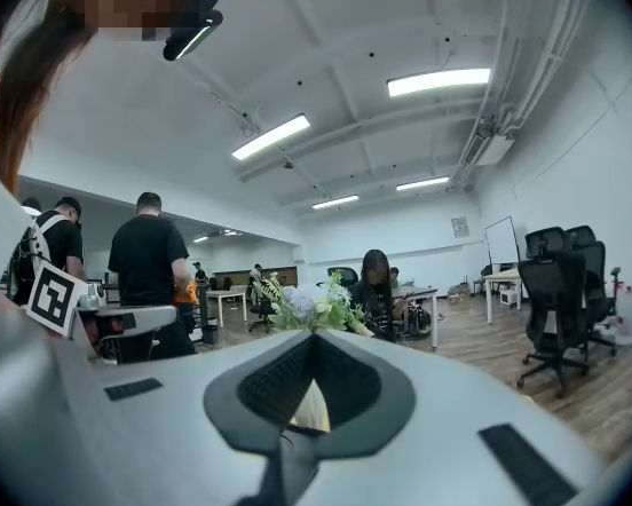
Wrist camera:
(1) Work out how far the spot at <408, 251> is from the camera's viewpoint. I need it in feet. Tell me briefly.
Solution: Approximately 14.5 ft.
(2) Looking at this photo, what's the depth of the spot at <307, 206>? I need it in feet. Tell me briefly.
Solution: Somewhere near 17.3 ft.
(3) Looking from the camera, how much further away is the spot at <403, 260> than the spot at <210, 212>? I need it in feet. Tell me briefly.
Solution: Around 5.0 ft, I think.
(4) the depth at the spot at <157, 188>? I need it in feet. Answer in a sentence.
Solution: The spot at <157, 188> sits about 6.8 ft away.
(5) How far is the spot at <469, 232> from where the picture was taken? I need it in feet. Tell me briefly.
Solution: Somewhere near 12.2 ft.
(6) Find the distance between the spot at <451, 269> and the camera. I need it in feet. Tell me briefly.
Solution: 12.9 ft or so.
